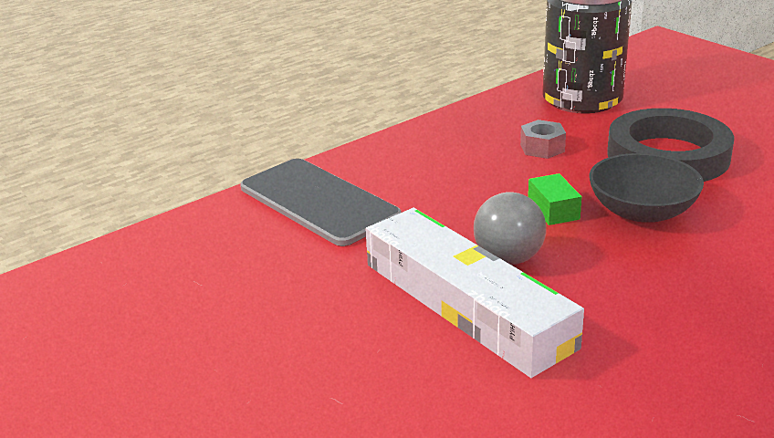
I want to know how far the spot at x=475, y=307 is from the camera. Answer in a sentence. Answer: Relative to the camera, the spot at x=475, y=307 sits at a depth of 68.2 cm.
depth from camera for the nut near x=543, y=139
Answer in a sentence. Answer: Along the camera's viewing axis, the nut near x=543, y=139 is 92.3 cm out.
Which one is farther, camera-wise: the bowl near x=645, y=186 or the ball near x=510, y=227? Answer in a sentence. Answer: Comparing the ball near x=510, y=227 and the bowl near x=645, y=186, the more distant object is the bowl.
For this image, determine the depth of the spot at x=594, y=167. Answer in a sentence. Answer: The spot at x=594, y=167 has a depth from the camera of 84.9 cm.
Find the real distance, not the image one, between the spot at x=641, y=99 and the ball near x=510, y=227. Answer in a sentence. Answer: distance from the spot at x=641, y=99 to the ball near x=510, y=227 is roughly 37.3 cm
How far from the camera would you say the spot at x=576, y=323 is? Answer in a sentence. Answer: From where the picture was taken, the spot at x=576, y=323 is about 66.5 cm away.
